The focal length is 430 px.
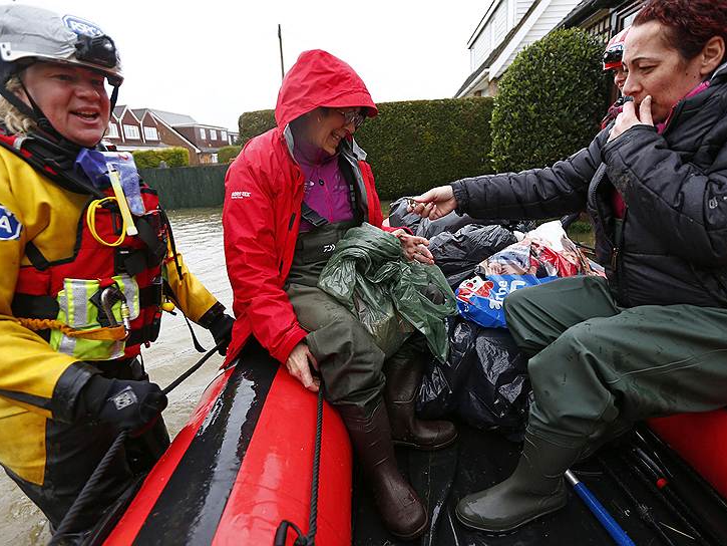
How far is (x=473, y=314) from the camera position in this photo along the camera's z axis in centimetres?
243

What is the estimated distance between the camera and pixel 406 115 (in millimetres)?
12359

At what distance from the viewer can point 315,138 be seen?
218 cm

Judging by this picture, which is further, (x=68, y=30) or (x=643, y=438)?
(x=643, y=438)

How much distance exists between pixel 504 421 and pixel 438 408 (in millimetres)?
349

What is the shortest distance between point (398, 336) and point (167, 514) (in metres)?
1.19

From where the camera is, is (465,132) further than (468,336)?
Yes

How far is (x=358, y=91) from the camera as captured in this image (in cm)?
209

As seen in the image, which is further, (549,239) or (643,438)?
(549,239)

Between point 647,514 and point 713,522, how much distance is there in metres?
0.21

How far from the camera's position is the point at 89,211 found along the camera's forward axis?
152cm

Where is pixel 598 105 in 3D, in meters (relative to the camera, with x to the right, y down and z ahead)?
(3.66, -2.59, 6.57)

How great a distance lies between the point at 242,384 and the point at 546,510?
4.37ft

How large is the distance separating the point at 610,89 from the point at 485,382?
20.7 feet

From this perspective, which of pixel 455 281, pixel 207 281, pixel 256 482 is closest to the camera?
pixel 256 482

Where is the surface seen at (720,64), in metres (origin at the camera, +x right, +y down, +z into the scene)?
(1.33, -0.77, 1.55)

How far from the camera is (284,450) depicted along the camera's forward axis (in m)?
1.45

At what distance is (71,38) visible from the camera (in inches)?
59.0

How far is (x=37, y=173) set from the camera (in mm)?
1462

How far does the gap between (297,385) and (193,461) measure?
1.61 ft

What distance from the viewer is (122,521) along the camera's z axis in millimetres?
1341

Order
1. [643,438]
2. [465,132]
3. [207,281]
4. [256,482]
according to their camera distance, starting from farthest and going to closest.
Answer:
[465,132] → [207,281] → [643,438] → [256,482]

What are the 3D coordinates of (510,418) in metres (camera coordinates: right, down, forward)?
(0.77, 0.75, 2.21)
